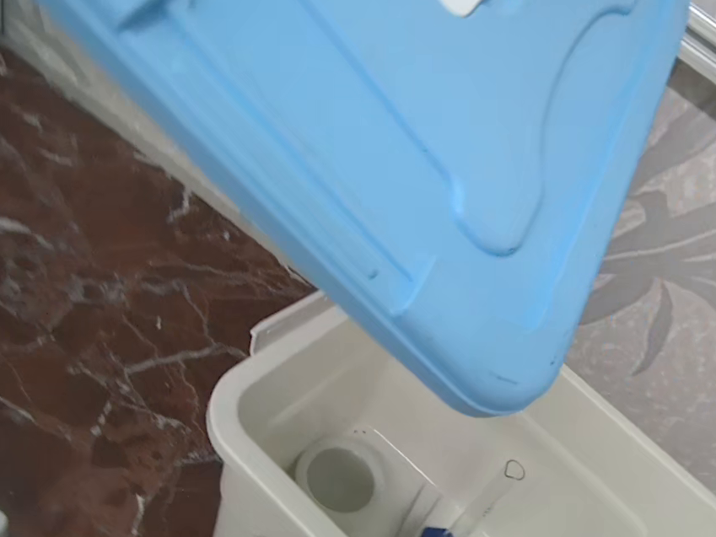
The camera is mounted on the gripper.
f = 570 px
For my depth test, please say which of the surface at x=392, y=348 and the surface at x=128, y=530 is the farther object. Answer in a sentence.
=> As for the surface at x=392, y=348 and the surface at x=128, y=530, the farther away is the surface at x=128, y=530.
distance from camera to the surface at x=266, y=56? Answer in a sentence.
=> In camera coordinates, the surface at x=266, y=56 has a depth of 17.6 centimeters.
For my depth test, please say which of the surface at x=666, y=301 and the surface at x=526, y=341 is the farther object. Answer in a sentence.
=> Comparing the surface at x=526, y=341 and the surface at x=666, y=301, the more distant object is the surface at x=666, y=301.
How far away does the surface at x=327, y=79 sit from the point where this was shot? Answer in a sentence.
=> The camera sees the surface at x=327, y=79 at a depth of 18.6 centimeters.
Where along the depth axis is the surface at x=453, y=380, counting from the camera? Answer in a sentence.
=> The camera sees the surface at x=453, y=380 at a depth of 18.7 centimeters.
